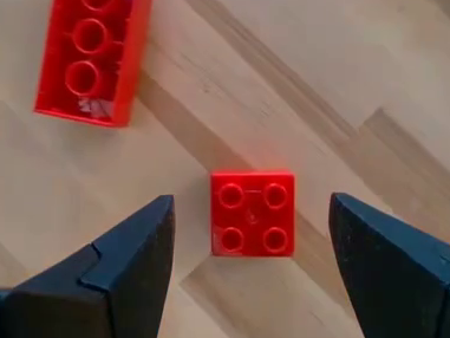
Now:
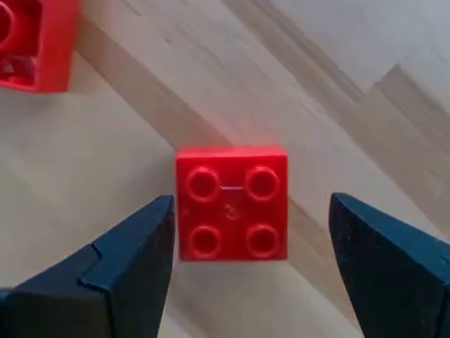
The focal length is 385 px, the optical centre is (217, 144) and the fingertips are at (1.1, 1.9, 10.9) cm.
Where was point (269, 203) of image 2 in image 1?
[280, 211]
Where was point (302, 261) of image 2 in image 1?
[306, 260]
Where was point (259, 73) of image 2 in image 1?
[274, 115]
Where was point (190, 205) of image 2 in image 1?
[221, 211]
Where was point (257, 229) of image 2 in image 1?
[271, 231]
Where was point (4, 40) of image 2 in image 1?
[89, 89]
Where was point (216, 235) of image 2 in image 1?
[240, 235]
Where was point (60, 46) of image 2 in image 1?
[126, 92]
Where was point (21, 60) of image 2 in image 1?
[100, 104]
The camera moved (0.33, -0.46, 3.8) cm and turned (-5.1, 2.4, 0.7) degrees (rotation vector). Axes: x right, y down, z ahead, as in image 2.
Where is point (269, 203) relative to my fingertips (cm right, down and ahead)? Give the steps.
Match in image 1: (280, 211)
Lens distortion: small
Without the rotation = (280, 211) rotated by (5.1, -2.4, -0.7) degrees = (264, 175)
Disparity in y = 175 - 203 = -28 px
Pixels from centre = 175 - 144 = 31 px
Depth = (focal length × move down - pixels from centre × move ahead) / disparity = (385 × (-0.46) - 31 × 3.8) / (-28) = (-177.1 - 117.8) / (-28) = -294.9 / (-28) = 10.5 cm
Right of the camera = (x - centre x) × depth / focal length = (269 - 217) × 10.5 / 385 = 1.4 cm
Down from the camera = (y - centre y) × depth / focal length = (203 - 144) × 10.5 / 385 = 1.6 cm
Offset = (right, down, depth) - fingertips = (1.4, 1.6, 10.5) - (1.1, 1.9, 10.9) = (0.3, -0.3, -0.4) cm
Between the fingers? yes
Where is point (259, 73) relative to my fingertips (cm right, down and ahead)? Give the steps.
Match in image 1: (274, 115)
Lens distortion: small
Without the rotation = (274, 115) rotated by (5.1, -2.4, -0.7) degrees = (258, 80)
Disparity in y = 80 - 73 = 7 px, too small to triangulate
Depth ≈ 12.3 cm
Right of the camera = (x - centre x) × depth / focal length = (259 - 217) × 12.3 / 385 = 1.3 cm
Down from the camera = (y - centre y) × depth / focal length = (73 - 144) × 12.3 / 385 = -2.3 cm
Offset = (right, down, depth) - fingertips = (1.3, -2.3, 12.3) - (1.1, 1.9, 10.9) = (0.2, -4.2, 1.4) cm
Between the fingers? no
